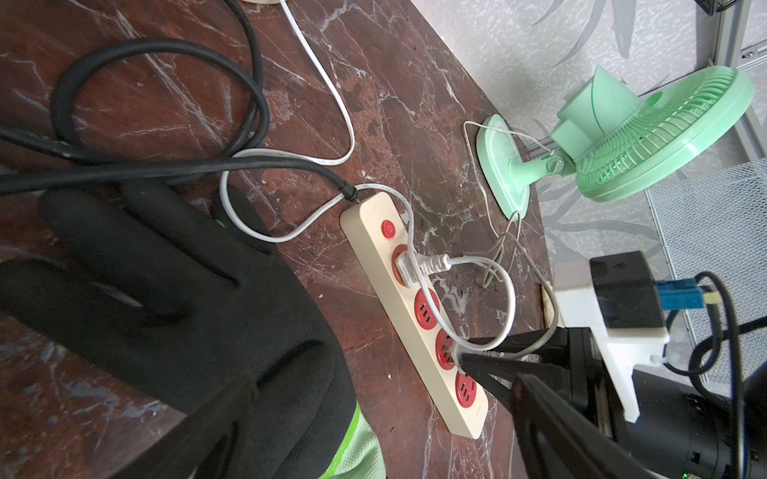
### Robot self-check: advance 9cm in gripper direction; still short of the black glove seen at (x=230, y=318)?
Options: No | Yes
No

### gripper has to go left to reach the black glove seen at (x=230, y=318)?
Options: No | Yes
Yes

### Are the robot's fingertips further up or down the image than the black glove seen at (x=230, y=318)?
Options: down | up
down

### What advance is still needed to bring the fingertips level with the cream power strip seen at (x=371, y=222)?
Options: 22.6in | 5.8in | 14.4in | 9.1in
5.8in

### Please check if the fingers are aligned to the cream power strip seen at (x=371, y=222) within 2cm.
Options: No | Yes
Yes

